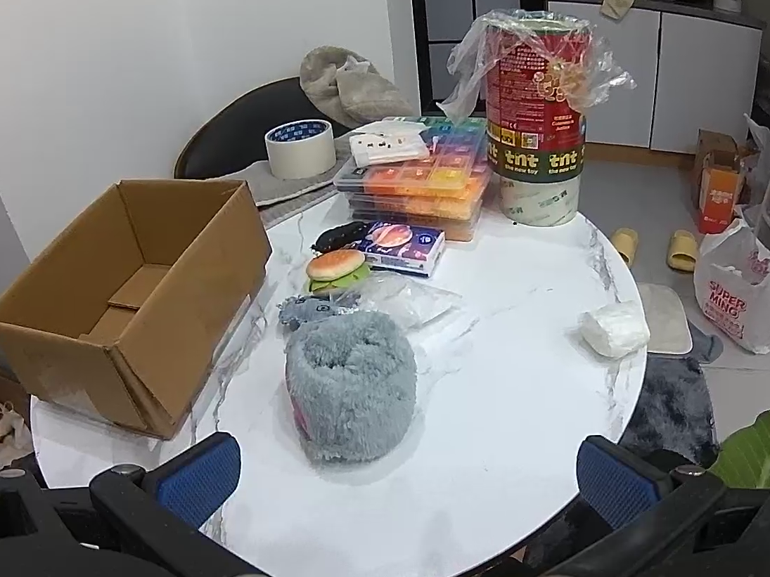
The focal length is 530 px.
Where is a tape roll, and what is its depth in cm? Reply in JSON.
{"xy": [300, 147], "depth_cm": 59.4}
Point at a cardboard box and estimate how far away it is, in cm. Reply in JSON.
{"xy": [195, 249], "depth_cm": 34.7}
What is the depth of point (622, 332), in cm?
34.8
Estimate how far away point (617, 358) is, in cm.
35.9
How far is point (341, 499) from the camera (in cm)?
29.9
